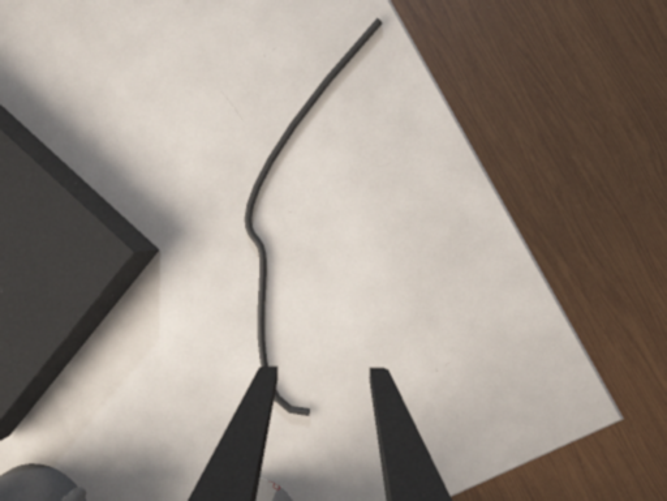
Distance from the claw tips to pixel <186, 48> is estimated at 0.253 metres.
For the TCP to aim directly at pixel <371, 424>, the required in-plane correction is 0.029 metres to the right and 0.119 metres down.
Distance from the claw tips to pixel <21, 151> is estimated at 0.261 metres.
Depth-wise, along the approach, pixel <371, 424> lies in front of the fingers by 0.124 metres.
